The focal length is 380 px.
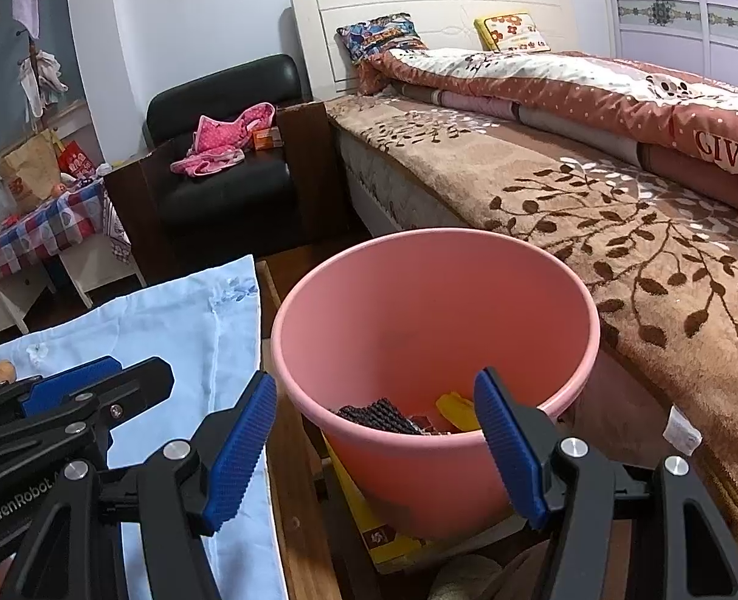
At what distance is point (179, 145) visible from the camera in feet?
4.807

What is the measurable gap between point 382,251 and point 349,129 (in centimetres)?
82.4

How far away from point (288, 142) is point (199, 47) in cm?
96.5

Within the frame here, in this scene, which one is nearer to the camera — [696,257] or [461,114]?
[696,257]

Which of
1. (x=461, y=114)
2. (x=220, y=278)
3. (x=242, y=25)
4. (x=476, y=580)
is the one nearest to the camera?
(x=220, y=278)

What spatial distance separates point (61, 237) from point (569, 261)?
5.611 feet

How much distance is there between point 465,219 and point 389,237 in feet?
0.574

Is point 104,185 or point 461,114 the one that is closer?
point 461,114

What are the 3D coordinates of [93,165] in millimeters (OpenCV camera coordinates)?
(-1596, -746, 1618)

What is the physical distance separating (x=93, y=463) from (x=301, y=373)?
185 millimetres

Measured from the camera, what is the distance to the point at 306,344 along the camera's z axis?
0.910 feet

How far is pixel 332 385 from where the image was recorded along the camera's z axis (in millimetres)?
309

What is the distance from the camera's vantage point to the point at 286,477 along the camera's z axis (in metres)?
0.270

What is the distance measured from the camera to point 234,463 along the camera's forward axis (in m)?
0.081

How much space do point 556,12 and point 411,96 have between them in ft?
5.170

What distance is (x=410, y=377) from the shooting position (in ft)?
1.307

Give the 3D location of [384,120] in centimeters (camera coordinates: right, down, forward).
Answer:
(4.0, -48.4, 92.9)

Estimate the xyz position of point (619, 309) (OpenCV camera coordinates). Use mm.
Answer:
(197, 10, 247)

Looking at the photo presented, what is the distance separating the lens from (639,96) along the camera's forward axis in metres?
0.348

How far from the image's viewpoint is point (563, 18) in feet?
5.401

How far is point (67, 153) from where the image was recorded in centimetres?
144.9

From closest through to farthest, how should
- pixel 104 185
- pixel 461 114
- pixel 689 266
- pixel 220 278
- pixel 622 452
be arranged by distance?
pixel 689 266 → pixel 622 452 → pixel 220 278 → pixel 461 114 → pixel 104 185
